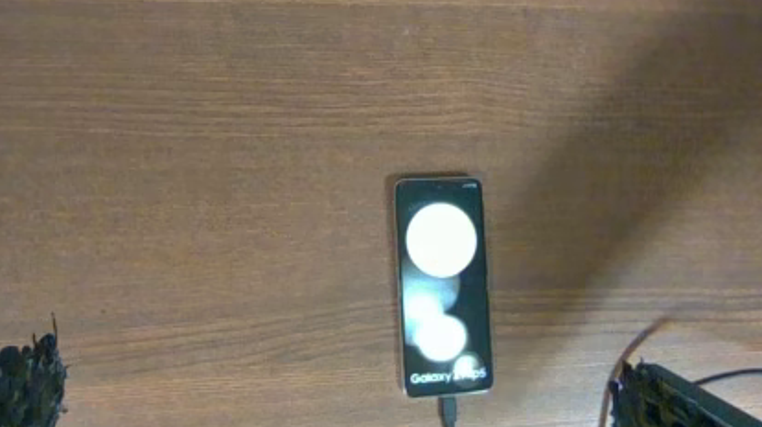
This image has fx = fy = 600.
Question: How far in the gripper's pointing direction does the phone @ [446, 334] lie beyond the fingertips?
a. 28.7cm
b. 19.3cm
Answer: a

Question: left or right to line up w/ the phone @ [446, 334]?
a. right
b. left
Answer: a

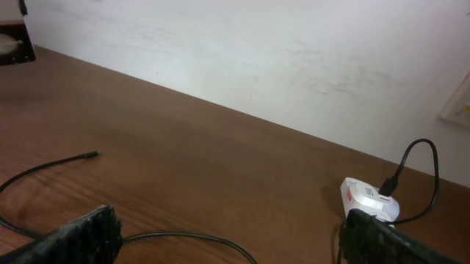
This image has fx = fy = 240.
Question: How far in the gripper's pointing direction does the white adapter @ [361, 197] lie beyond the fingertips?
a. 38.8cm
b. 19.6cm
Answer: b

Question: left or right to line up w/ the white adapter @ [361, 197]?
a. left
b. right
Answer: b

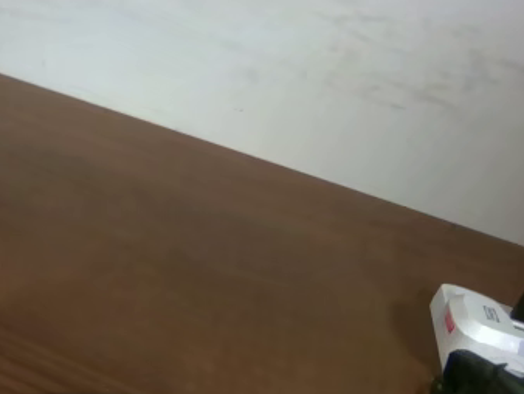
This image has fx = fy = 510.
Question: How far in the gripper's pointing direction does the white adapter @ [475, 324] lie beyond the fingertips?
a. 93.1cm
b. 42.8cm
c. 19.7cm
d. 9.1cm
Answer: c

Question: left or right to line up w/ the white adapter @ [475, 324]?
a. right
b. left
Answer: a

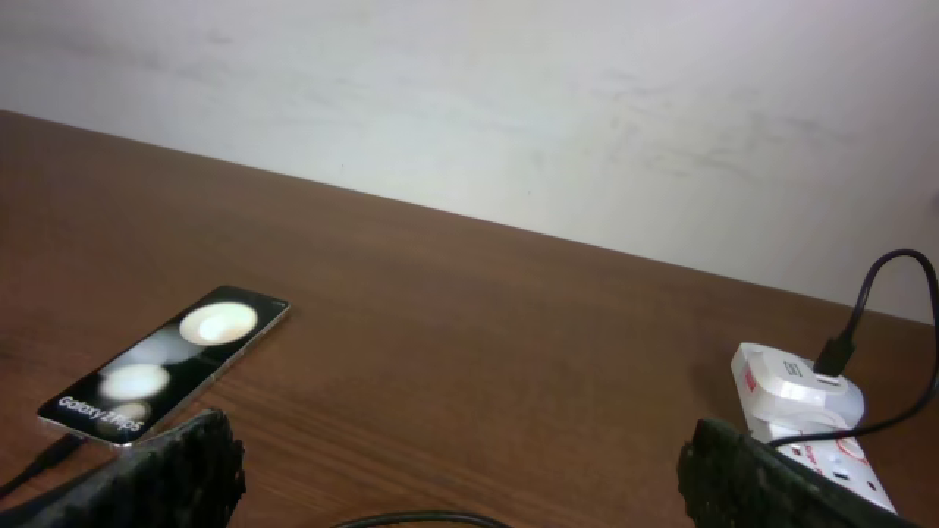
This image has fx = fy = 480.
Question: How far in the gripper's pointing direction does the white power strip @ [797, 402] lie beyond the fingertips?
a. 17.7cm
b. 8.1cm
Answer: a

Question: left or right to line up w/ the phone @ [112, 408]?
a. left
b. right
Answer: a

